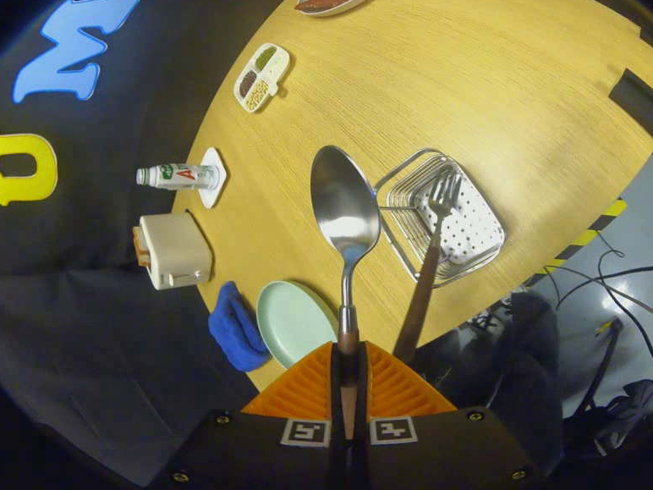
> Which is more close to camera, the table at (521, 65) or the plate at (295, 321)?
table
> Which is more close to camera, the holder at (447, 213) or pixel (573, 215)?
pixel (573, 215)
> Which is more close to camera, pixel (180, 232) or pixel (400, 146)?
pixel (400, 146)
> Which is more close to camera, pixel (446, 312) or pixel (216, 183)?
pixel (446, 312)
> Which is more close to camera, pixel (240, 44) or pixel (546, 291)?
pixel (240, 44)
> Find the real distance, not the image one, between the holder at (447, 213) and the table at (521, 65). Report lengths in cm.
19.8
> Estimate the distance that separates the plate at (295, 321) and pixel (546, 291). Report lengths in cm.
77.7
